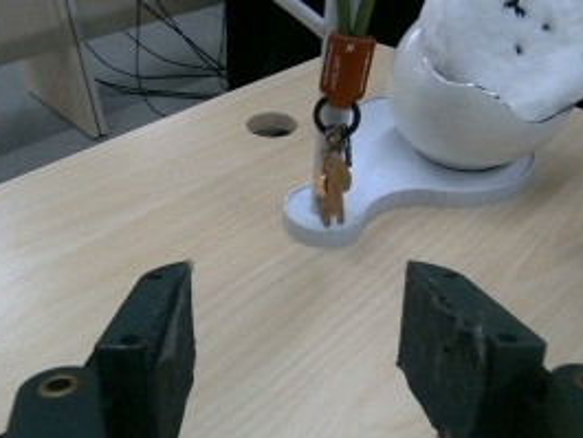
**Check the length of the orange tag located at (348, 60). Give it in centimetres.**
3.5 centimetres.

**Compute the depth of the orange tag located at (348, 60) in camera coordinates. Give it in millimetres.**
Roughly 248 millimetres.

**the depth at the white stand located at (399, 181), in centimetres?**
Looks like 36.4 centimetres.

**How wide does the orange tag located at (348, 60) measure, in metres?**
About 0.022 metres, judging by the image.

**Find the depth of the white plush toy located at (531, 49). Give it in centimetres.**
Close to 32.9 centimetres.

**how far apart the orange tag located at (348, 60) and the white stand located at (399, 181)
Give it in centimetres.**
Close to 13.8 centimetres.

